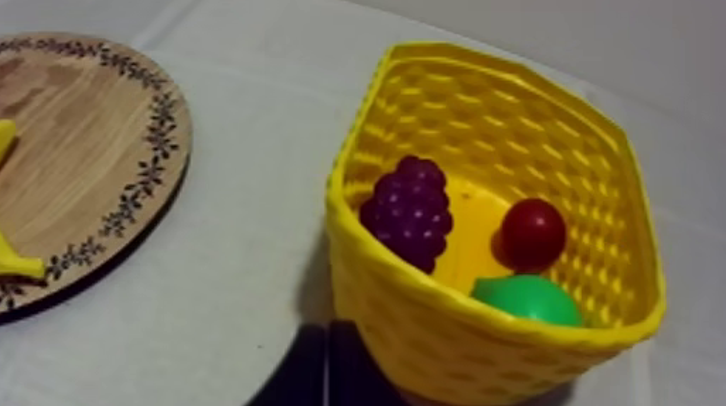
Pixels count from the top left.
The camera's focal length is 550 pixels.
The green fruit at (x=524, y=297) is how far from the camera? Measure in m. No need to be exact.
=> 0.28 m.
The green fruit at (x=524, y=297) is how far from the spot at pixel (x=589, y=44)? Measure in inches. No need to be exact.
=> 17 in.
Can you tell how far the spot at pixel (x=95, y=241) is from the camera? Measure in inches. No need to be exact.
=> 11 in.
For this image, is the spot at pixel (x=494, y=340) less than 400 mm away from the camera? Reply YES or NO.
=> YES.
